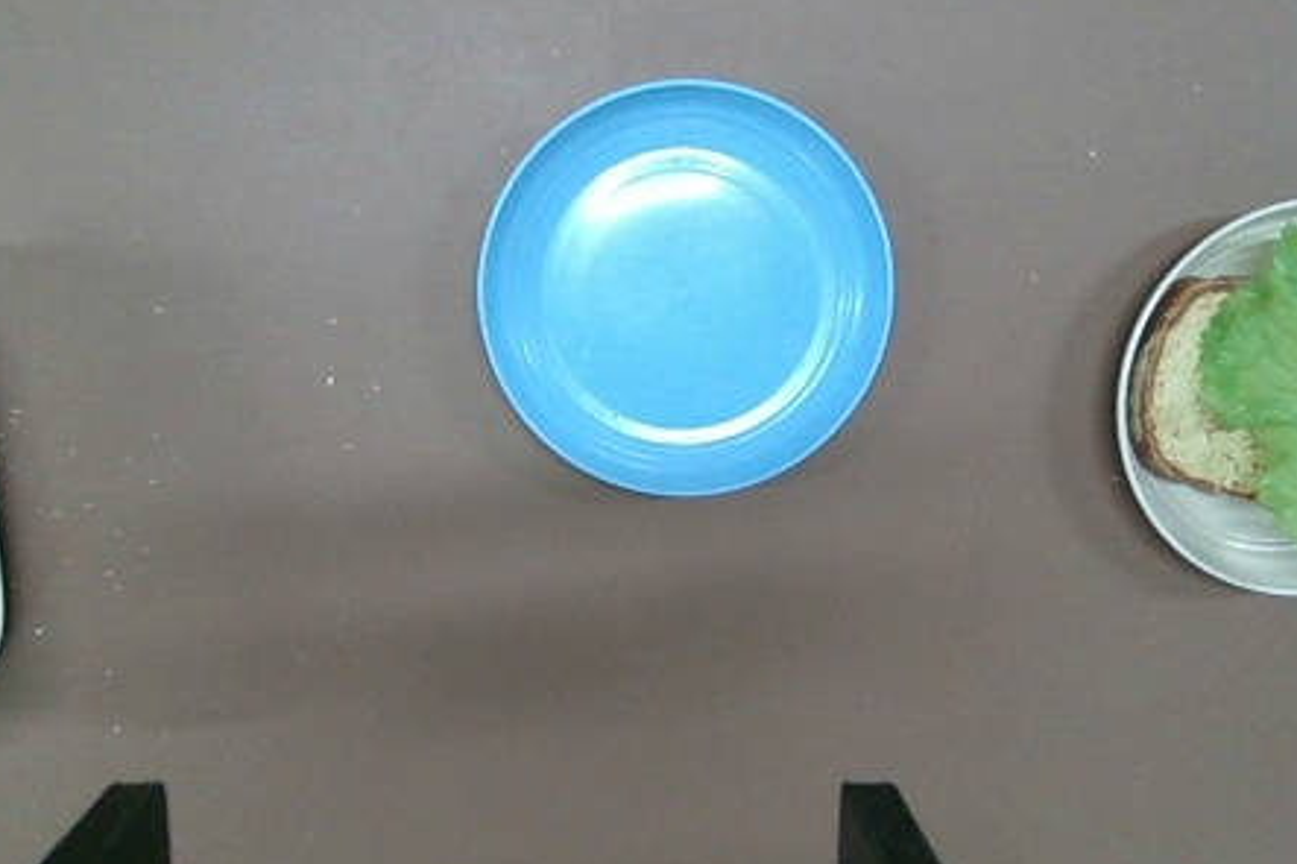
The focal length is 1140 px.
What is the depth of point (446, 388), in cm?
57.0
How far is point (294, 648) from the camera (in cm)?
58.3
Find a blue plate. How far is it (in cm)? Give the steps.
Pixel: (683, 259)
Edges: (478, 288), (891, 288)
Apparent size = 891 - 478 = 413 px
Physical size ≈ 19.9 cm
Distance = focal length · physical size / apparent size = 1140 · 19.9 / 413 = 54.9 cm
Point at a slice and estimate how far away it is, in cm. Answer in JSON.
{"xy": [1178, 437], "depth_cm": 55.8}
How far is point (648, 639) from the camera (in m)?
0.587
